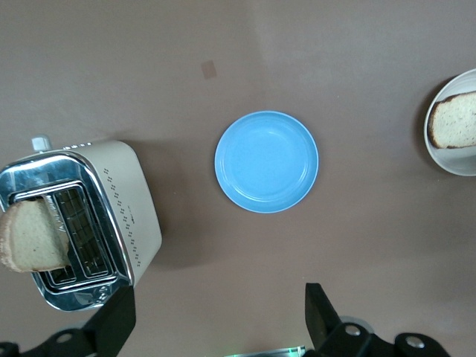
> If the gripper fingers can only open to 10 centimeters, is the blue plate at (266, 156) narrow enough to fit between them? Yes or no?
No.
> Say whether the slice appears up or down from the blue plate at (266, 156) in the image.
down
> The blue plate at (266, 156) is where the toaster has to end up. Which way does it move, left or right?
right
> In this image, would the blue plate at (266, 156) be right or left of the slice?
right
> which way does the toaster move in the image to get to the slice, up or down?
down
